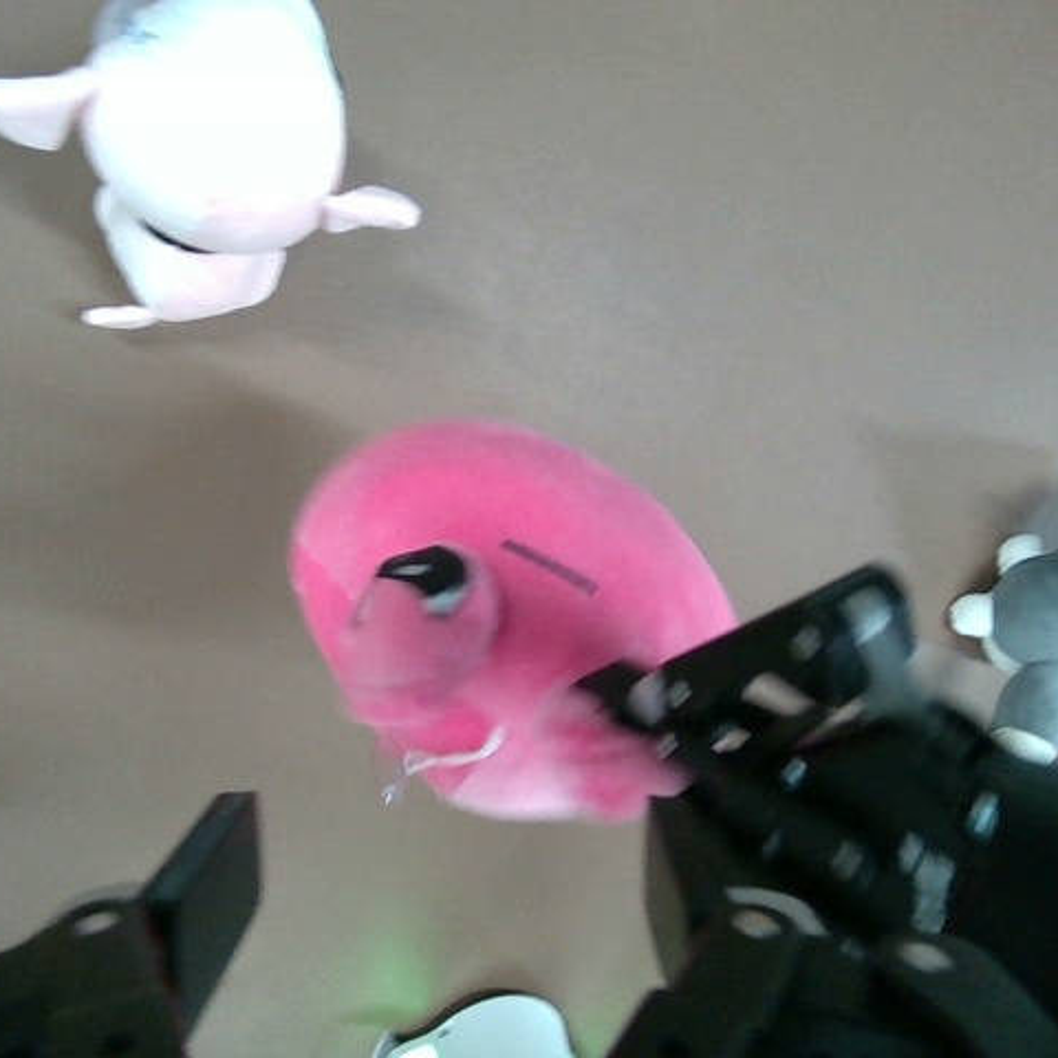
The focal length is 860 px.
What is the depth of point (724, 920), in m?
0.114
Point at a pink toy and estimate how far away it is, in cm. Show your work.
Position in the image: (477, 563)
Edges: (447, 799), (555, 445)
Span in the image = √((555 − 447)² + (799 − 445)²) = 370 px
Actual span ≈ 11.0 cm
Distance from the camera = focal length × actual span / span in the image = 860 × 11.0 / 370 = 25.6 cm
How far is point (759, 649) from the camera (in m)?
0.184
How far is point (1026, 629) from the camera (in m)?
0.727
